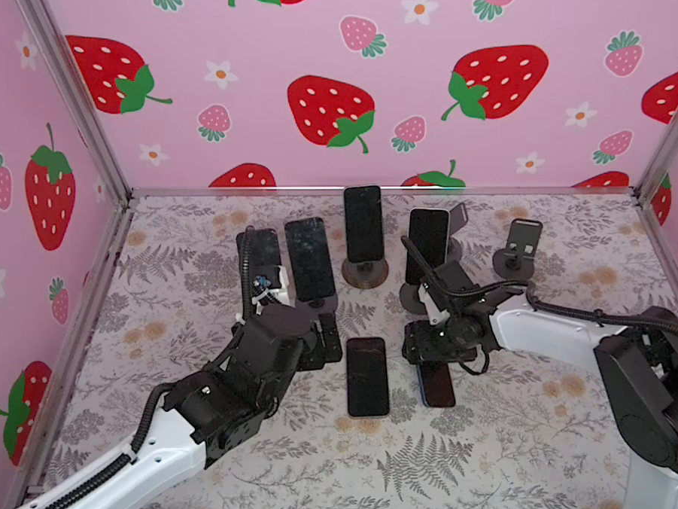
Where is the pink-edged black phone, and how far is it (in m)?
(368, 383), 0.936 m
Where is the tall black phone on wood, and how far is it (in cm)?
(364, 230), 100.8 cm
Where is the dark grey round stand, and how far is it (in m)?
(515, 260), 1.095 m
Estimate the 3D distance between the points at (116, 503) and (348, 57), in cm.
81.3
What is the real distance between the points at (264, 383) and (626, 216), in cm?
95.3
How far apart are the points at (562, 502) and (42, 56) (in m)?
1.129
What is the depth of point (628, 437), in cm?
53.9
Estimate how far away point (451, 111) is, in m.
1.119
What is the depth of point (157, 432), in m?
0.518
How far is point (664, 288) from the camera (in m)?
1.082
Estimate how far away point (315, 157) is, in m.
1.195
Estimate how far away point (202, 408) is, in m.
0.551
